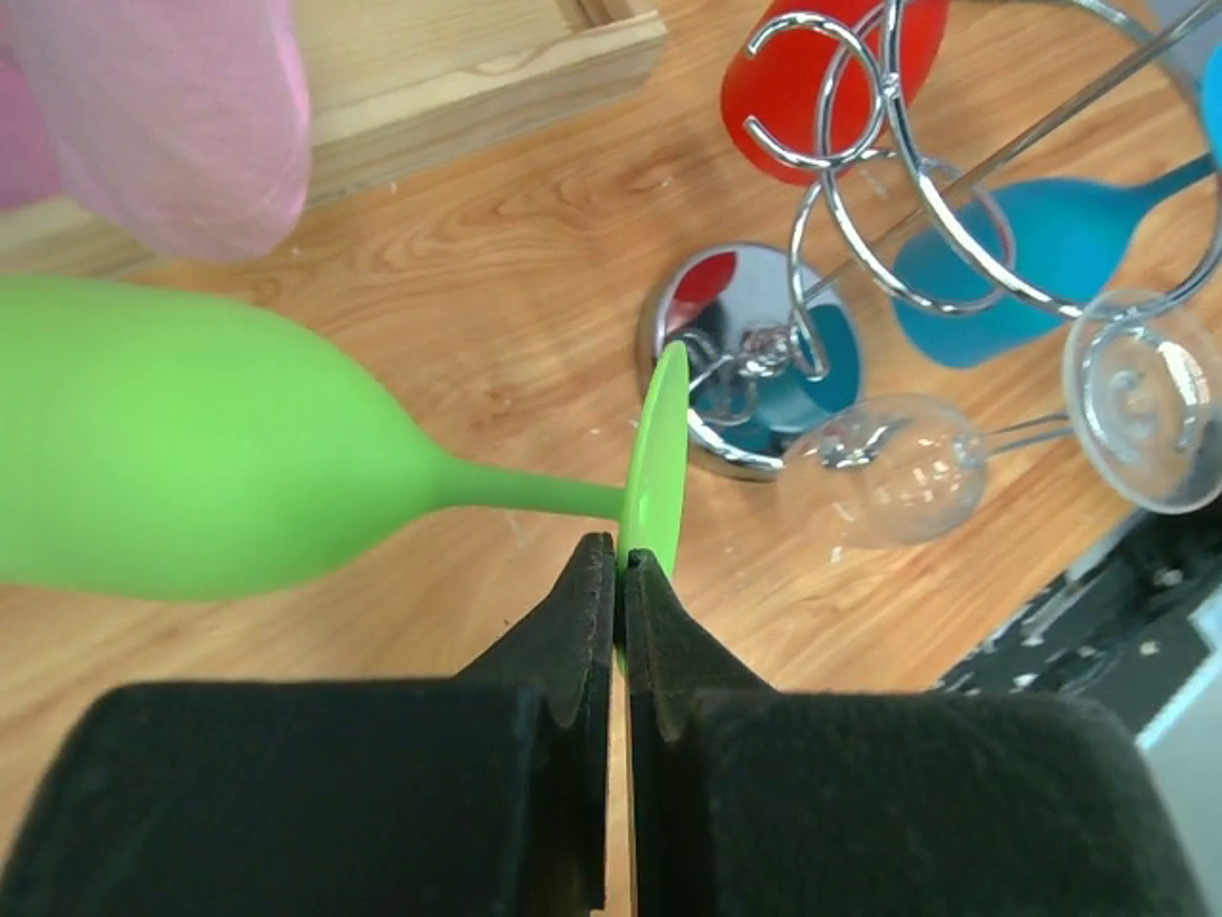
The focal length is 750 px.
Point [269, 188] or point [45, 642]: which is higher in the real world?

It's point [269, 188].

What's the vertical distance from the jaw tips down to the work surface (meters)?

The drop is 0.251 m.

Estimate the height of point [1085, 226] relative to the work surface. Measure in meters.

It's 0.162 m up.

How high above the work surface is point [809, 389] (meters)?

Its height is 0.018 m.

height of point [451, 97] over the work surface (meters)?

Its height is 0.053 m.

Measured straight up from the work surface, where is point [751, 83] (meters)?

It's 0.125 m up.

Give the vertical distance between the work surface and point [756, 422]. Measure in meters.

Its height is 0.016 m.

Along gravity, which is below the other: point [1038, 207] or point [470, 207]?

It's point [470, 207].

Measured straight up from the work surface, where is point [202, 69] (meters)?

It's 0.224 m up.

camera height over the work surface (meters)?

It's 0.394 m up.

